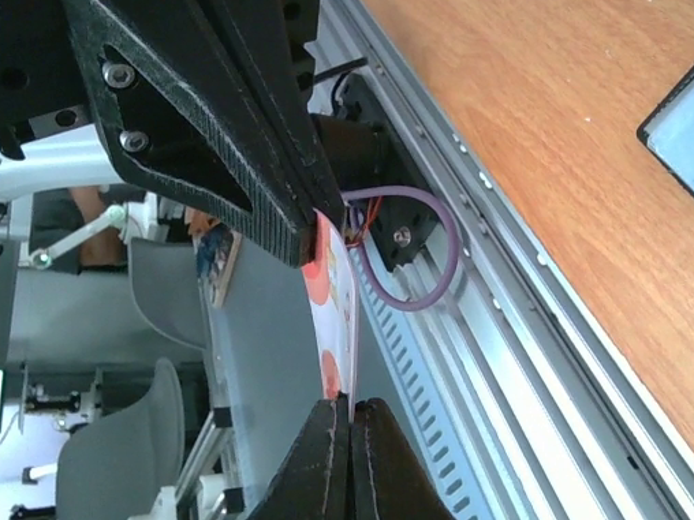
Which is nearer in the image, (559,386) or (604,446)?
(604,446)

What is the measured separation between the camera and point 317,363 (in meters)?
0.527

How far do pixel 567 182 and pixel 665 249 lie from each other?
0.066m

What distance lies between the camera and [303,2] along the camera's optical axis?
16.8 cm

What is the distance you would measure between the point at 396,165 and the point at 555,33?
0.152 metres

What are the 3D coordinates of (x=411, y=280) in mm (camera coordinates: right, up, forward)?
(48, -15, 397)

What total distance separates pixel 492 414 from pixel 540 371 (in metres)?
0.044

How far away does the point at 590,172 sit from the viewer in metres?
0.272

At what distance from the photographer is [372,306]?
1.468 ft

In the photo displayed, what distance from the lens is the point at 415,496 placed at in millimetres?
61

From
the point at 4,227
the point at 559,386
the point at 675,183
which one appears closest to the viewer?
the point at 675,183

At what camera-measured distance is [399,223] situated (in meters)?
0.407

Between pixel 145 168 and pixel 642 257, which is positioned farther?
pixel 642 257

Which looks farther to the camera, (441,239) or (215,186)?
(441,239)

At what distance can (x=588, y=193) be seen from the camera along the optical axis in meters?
0.272

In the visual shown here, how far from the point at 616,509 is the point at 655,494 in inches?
0.75

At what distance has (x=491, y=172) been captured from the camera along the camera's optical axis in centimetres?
33.7

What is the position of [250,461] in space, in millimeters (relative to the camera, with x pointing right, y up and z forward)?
(-119, -250, 675)

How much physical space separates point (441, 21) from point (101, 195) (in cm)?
123.8

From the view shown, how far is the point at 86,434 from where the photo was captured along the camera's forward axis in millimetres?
1511

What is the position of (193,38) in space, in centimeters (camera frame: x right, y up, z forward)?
(-3.2, 4.5, 10.8)

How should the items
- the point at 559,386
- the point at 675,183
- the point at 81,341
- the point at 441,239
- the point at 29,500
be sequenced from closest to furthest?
the point at 675,183 → the point at 559,386 → the point at 441,239 → the point at 81,341 → the point at 29,500

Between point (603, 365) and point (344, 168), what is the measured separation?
0.754 feet
